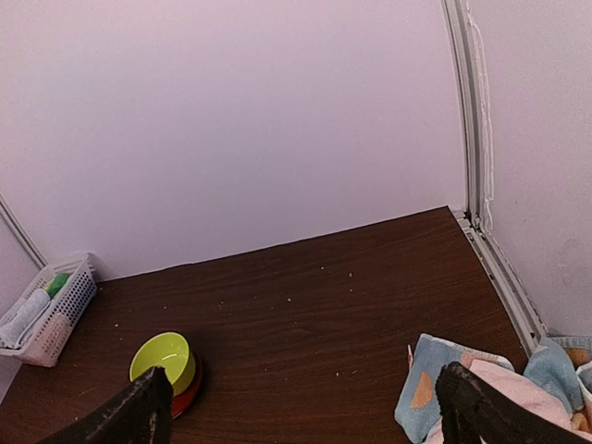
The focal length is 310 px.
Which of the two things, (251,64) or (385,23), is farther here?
(251,64)

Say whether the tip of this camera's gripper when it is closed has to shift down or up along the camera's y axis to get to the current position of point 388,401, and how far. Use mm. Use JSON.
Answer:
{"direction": "down", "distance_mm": 165}

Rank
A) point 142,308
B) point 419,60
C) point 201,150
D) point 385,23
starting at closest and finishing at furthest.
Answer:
1. point 385,23
2. point 419,60
3. point 201,150
4. point 142,308

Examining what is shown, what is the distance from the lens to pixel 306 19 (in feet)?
1.38

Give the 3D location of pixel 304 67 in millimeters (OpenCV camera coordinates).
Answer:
(7, -244, 465)

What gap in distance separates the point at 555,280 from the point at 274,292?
1.492 feet

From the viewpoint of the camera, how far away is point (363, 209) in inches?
23.95

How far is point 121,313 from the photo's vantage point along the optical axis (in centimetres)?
62.5

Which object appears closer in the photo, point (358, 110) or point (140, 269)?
point (358, 110)

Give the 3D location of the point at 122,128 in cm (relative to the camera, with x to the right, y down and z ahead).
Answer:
(-35.1, -18.1, 53.2)

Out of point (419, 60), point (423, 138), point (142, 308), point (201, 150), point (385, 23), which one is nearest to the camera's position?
point (385, 23)

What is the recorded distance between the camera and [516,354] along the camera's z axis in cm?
30.5

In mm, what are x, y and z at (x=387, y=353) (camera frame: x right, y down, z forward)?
(115, 179, 382)

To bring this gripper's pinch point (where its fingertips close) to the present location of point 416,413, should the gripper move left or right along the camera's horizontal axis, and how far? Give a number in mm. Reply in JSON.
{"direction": "right", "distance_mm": 122}

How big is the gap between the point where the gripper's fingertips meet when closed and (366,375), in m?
0.32

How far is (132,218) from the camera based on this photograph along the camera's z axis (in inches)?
25.70

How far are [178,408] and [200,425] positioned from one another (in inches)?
1.59

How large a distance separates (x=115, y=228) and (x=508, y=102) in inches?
32.61

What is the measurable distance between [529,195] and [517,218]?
0.216ft

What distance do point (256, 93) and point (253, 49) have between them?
0.08m

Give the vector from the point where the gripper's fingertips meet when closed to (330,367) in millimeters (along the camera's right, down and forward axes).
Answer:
(39, 146, 300)

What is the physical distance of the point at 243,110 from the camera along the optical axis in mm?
510

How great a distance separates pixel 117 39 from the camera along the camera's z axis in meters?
0.43

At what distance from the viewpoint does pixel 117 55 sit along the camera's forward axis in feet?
1.48

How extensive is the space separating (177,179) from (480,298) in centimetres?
57.9

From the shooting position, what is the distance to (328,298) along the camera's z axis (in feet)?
1.63

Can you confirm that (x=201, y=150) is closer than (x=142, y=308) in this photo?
Yes
